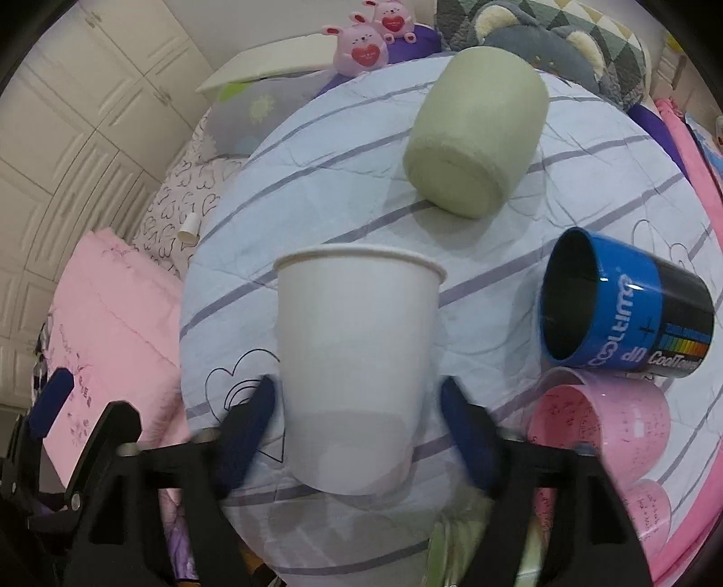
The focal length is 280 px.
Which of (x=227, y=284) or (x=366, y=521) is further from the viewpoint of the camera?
(x=227, y=284)

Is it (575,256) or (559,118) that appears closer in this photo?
(575,256)

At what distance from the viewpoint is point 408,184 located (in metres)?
0.166

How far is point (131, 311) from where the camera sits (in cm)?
47.9

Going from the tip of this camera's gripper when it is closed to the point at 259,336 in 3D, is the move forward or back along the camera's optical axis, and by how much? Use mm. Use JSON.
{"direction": "forward", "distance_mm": 31}

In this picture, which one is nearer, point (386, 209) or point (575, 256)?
point (575, 256)

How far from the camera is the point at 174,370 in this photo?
0.435 meters

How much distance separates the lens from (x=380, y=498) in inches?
4.79

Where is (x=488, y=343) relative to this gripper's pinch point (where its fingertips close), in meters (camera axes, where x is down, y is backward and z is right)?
(-0.019, -0.002, 0.067)

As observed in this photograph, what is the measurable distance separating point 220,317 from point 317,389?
11.3 centimetres

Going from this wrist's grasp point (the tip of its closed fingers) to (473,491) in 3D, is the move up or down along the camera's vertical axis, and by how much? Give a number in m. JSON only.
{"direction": "down", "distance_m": 0.058}

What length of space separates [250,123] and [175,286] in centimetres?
60.0

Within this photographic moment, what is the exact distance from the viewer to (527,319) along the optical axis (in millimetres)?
130

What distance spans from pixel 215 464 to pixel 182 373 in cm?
13.9

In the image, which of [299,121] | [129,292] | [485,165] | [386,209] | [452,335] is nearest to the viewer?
[485,165]

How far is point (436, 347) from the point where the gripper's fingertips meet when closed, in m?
0.044

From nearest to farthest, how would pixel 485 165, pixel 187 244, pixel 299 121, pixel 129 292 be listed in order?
1. pixel 485 165
2. pixel 299 121
3. pixel 129 292
4. pixel 187 244

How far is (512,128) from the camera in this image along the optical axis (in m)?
0.102

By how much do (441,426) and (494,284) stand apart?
8.0cm

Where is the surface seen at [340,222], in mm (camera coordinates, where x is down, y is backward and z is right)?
(-55, -169, -10)

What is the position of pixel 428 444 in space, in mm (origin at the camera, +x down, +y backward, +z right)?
(67, -125, 36)

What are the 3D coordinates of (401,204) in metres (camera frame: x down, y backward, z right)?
(-0.065, -0.163, 0.028)

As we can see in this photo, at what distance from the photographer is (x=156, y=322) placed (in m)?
0.474

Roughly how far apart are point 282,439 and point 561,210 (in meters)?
0.226

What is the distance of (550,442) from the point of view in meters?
0.090

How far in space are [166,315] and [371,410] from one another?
56.2 centimetres

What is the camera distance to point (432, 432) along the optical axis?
126mm
